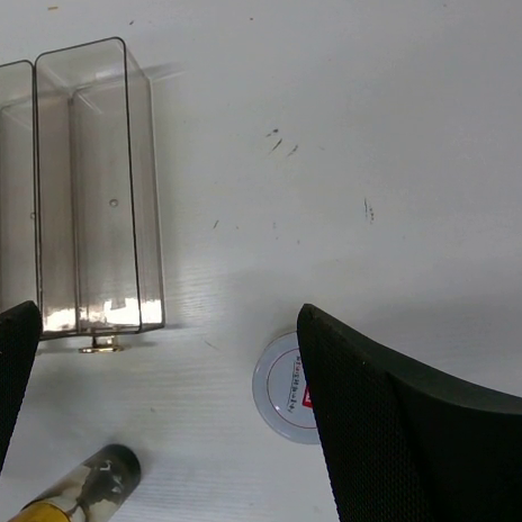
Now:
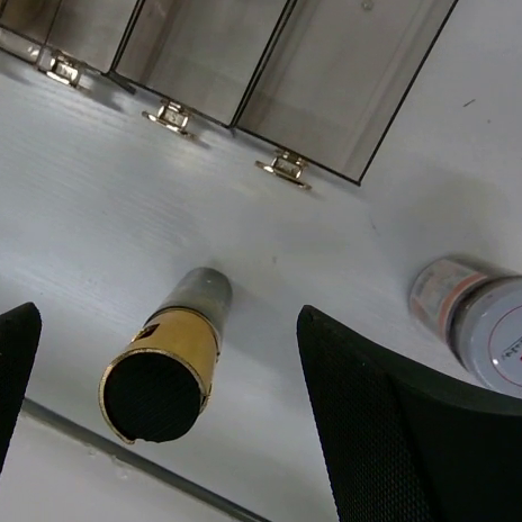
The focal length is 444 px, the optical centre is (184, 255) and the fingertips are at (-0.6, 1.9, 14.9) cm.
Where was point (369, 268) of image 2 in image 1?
[221, 378]
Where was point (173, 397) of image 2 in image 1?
out of view
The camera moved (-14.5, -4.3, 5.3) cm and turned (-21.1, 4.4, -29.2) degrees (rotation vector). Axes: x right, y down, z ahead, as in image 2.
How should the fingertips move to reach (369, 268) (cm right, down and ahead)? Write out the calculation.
Same point in image 1: (221, 378)
Lens distortion: small
Without the rotation = (221, 378) rotated by (21.1, -4.4, 29.2) degrees = (165, 212)
Parallax in x = 165 - 369 = -204 px
Pixels from centre = 165 - 184 = -19 px
Depth = (focal length * move right - pixels from centre * move ahead) / parallax = (444 * (-14.5) - (-19) * 5.3) / (-204) = (-6438 - (-100.7)) / (-204) = -6337.3 / (-204) = 31.1 cm
Right of the camera = (x - centre x) * depth / focal length = (369 - 184) * 31.1 / 444 = 13.0 cm
Down from the camera = (y - centre y) * depth / focal length = (268 - 255) * 31.1 / 444 = 0.9 cm
From the fingertips = (right, down, depth) - fingertips = (13.0, 0.9, 31.1) - (-0.6, 1.9, 14.9) = (13.6, -1.0, 16.2) cm
Between the fingers? no
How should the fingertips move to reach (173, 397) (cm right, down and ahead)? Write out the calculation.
Same point in image 1: out of view, so can't triangulate
Depth: about 16.9 cm
Right of the camera = (x - centre x) * depth / focal length = (173 - 184) * 16.9 / 444 = -0.4 cm
Down from the camera = (y - centre y) * depth / focal length = (397 - 255) * 16.9 / 444 = 5.4 cm
From the fingertips = (right, down, depth) - fingertips = (-0.4, 5.4, 16.9) - (-0.6, 1.9, 14.9) = (0.2, 3.5, 2.0) cm
Between the fingers? no
